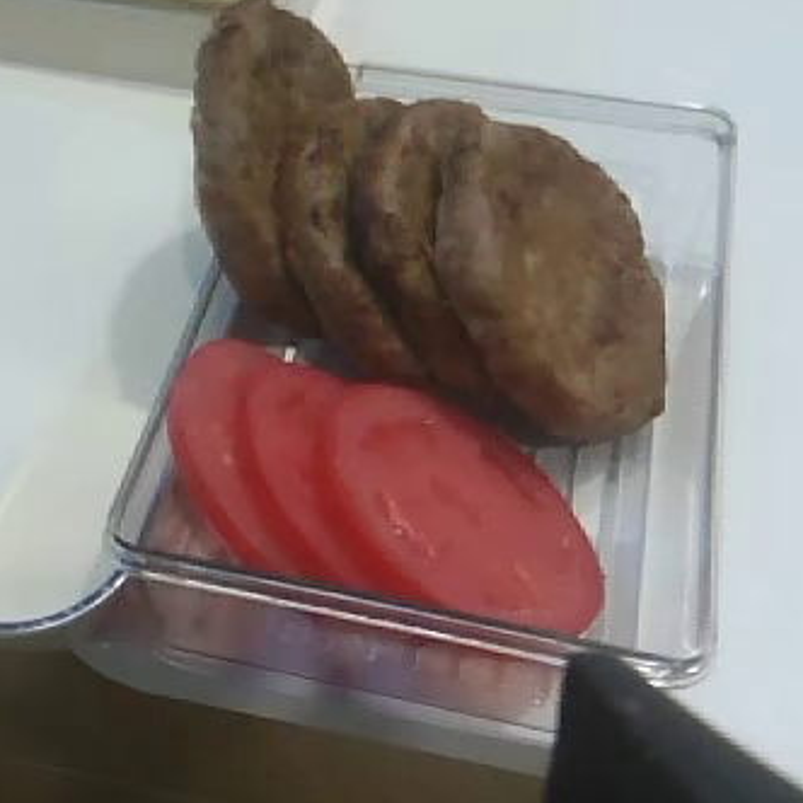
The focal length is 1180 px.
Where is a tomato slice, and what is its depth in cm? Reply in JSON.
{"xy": [468, 530], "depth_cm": 27.5}
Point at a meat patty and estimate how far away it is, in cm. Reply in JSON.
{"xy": [269, 73], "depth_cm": 31.6}
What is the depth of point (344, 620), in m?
0.261
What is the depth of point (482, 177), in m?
0.308
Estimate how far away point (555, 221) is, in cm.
32.5
